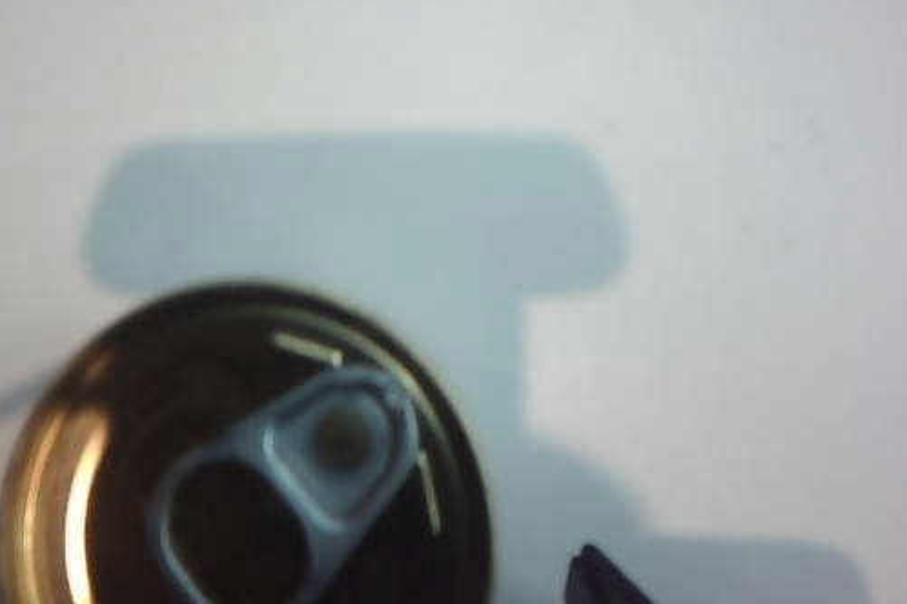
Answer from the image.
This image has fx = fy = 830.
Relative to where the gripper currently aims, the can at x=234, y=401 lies 0.4 cm to the left and 1.7 cm up.
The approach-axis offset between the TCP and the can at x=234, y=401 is 1.0 cm.
